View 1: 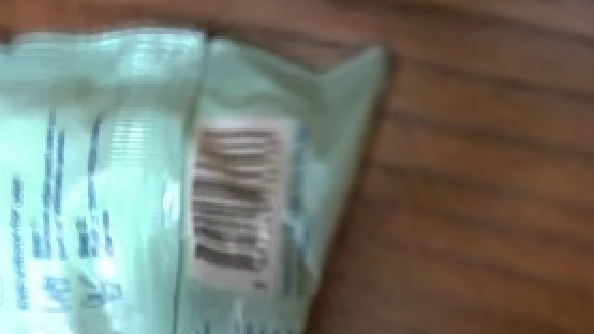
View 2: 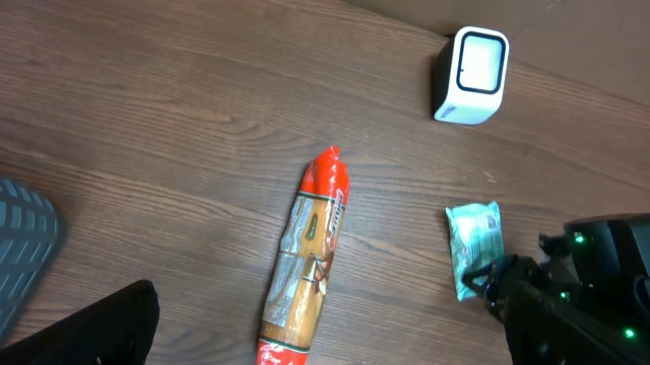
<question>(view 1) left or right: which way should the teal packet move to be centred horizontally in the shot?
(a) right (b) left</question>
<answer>a</answer>
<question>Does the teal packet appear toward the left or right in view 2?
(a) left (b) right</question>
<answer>b</answer>
